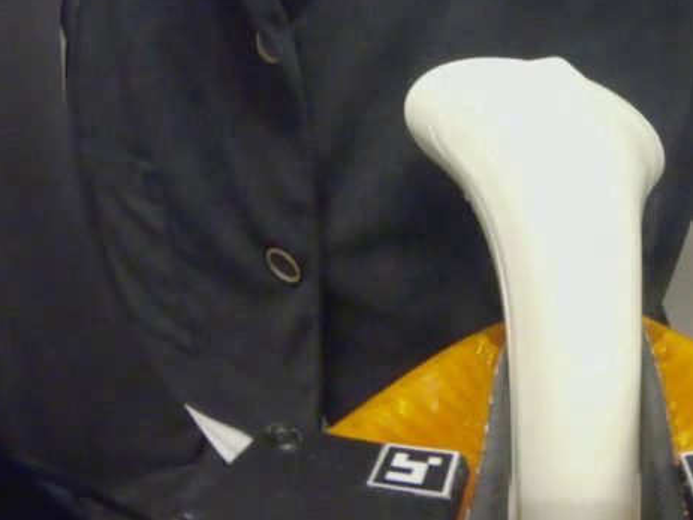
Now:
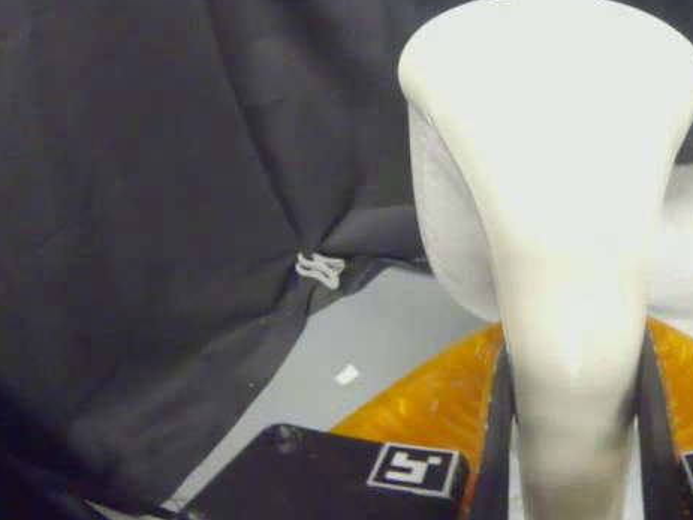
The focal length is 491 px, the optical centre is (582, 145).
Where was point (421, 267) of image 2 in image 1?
hidden
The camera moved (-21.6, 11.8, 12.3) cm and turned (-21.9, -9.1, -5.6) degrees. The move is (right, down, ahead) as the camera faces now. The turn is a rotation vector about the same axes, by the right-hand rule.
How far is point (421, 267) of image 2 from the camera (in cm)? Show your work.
In image 1: hidden, so can't triangulate
Depth by eye ≈ 108.1 cm
